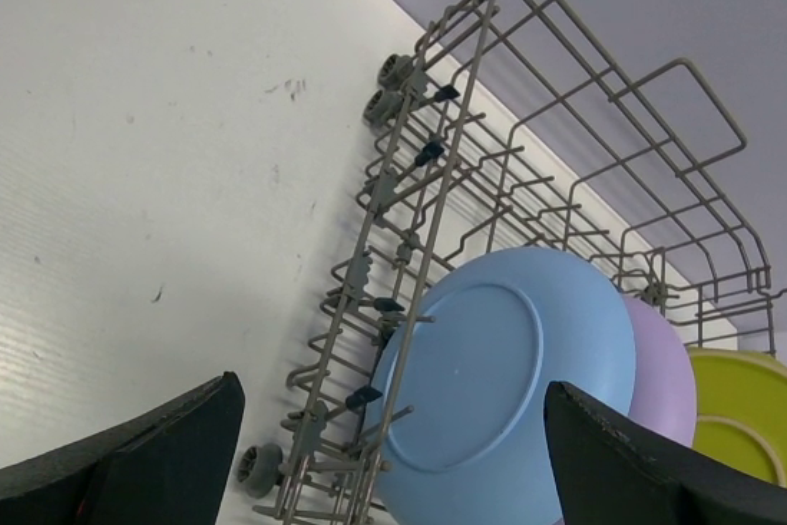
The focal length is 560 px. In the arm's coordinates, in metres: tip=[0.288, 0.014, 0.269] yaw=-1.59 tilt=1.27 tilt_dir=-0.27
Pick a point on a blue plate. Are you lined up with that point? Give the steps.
Blue plate: at (528, 317)
Going straight down, the gripper lands at: (135, 447)
Gap right in the image ≈ 0.141 m
Gap up in the image ≈ 0.067 m
Image right, in the arm's axes = (cos(yaw), sin(yaw)) = (cos(-1.59), sin(-1.59)) = (-0.019, -1.000)
Image up, in the arm's axes = (-sin(yaw), cos(yaw)) = (1.000, -0.019)
Move = gap right * image right + gap up * image up = 0.141 * (-0.019, -1.000) + 0.067 * (1.000, -0.019) = (0.064, -0.142) m
Target = tip + move = (0.288, 0.014) + (0.064, -0.142) = (0.352, -0.128) m
Distance to move = sqrt(0.064^2 + (-0.142)^2) = 0.156 m
Lined up (within 0.02 m)? 0.156 >= 0.02, so no
